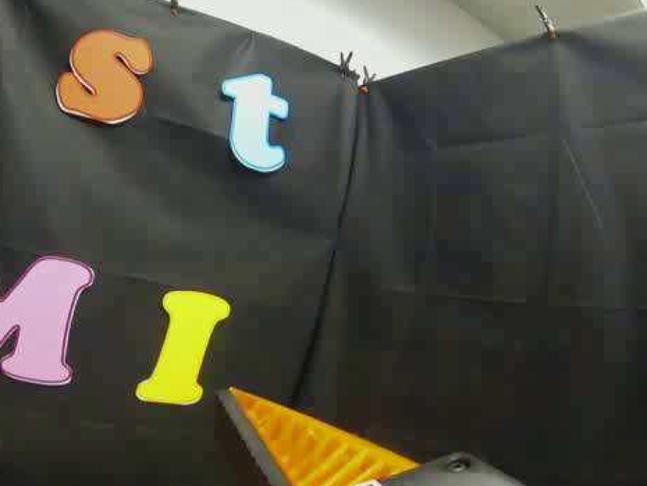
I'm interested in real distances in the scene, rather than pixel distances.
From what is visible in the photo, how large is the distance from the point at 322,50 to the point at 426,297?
897mm

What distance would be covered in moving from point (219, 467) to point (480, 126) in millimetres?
1132

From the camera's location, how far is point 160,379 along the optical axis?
88.2 cm

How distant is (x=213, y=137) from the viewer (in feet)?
3.20

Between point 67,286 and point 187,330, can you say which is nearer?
point 67,286

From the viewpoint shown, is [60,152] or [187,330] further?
[187,330]

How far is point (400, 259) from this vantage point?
42.44 inches

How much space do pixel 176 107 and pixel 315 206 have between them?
0.44 m

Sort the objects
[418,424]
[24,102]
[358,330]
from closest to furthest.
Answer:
1. [24,102]
2. [418,424]
3. [358,330]

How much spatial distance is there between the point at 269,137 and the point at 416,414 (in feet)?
2.67

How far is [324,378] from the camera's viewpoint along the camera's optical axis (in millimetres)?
1070

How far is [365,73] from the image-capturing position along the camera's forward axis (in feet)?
4.47

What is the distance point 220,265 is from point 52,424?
0.54 metres

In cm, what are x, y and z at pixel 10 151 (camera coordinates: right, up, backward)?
(-59.7, 20.3, -68.8)

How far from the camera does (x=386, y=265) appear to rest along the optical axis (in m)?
1.09

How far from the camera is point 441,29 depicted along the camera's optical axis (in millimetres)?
2635

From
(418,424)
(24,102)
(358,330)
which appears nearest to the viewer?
(24,102)

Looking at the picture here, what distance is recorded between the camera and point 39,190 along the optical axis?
0.73m

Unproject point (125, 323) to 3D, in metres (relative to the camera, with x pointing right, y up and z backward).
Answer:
(-0.388, -0.195, -0.831)

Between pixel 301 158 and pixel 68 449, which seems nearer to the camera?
pixel 68 449

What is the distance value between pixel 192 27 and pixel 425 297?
94.4 cm

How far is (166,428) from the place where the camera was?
90.1cm

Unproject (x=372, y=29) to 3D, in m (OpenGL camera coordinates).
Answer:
(0.353, 1.146, -2.030)
